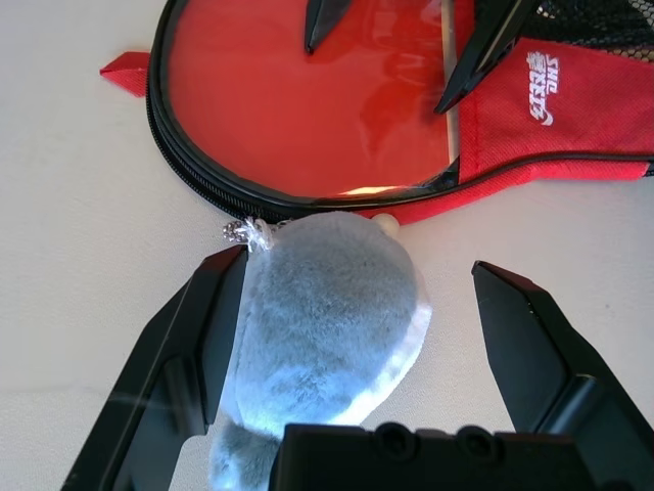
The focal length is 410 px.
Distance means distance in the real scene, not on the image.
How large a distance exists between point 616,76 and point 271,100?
6.84 inches

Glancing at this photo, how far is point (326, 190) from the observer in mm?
194

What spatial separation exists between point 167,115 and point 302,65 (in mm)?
73

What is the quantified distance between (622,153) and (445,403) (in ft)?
0.492

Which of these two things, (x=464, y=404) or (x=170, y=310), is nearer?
(x=170, y=310)

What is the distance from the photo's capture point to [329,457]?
5.7 centimetres

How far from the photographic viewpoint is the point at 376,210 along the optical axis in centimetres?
19.2

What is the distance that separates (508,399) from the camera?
0.331 feet

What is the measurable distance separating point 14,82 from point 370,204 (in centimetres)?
21.2

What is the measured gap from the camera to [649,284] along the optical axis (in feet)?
0.651

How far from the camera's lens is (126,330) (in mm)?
192

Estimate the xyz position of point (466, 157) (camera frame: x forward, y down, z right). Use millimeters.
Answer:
(192, -43, 66)

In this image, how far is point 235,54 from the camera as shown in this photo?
0.686 feet

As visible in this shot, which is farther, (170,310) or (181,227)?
(181,227)

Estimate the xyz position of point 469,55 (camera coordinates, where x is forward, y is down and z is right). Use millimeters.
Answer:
(179, -86, 64)

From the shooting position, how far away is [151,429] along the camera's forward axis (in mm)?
70

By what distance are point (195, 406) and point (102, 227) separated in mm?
154

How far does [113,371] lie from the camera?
0.187m

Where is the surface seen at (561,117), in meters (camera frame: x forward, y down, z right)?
(0.193, -0.063, 0.113)

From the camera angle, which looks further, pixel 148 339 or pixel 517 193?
pixel 517 193

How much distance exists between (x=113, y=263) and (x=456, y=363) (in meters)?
0.175
